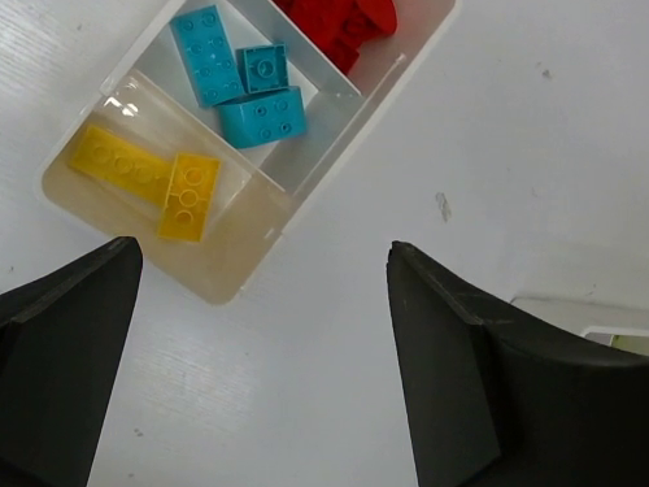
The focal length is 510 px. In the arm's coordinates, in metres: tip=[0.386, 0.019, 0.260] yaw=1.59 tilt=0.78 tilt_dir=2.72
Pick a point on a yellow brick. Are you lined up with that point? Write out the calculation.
Yellow brick: pixel (103, 156)
Going straight down, the gripper lands at: (143, 159)
Offset right in the picture ~ -0.027 m
Offset up in the picture ~ 0.004 m
Picture right, in the arm's axes = (cos(yaw), sin(yaw)) = (cos(1.59), sin(1.59)) = (-0.019, 1.000)
Picture up, in the arm's axes = (-sin(yaw), cos(yaw)) = (-1.000, -0.019)
Move = offset right * picture right + offset up * picture up = -0.027 * (-0.019, 1.000) + 0.004 * (-1.000, -0.019) = (-0.003, -0.027) m
New position = tip + move = (0.386, 0.019) + (-0.003, -0.027) = (0.383, -0.008) m
Length of the move = sqrt((-0.003)**2 + (-0.027)**2) = 0.027 m
Lined up (within 0.02 m)? 0.027 >= 0.02, so no
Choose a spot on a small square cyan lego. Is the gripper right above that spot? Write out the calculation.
Small square cyan lego: pixel (265, 72)
Going straight down, the gripper lands at: (143, 159)
Offset right in the picture ~ 0.084 m
Offset up in the picture ~ 0.061 m
Picture right, in the arm's axes = (cos(yaw), sin(yaw)) = (cos(1.59), sin(1.59)) = (-0.019, 1.000)
Picture up, in the arm's axes = (-sin(yaw), cos(yaw)) = (-1.000, -0.019)
Move = offset right * picture right + offset up * picture up = 0.084 * (-0.019, 1.000) + 0.061 * (-1.000, -0.019) = (-0.063, 0.083) m
New position = tip + move = (0.386, 0.019) + (-0.063, 0.083) = (0.323, 0.102) m
Length of the move = sqrt((-0.063)**2 + 0.083**2) = 0.104 m
Lined up (within 0.02 m)? 0.104 >= 0.02, so no
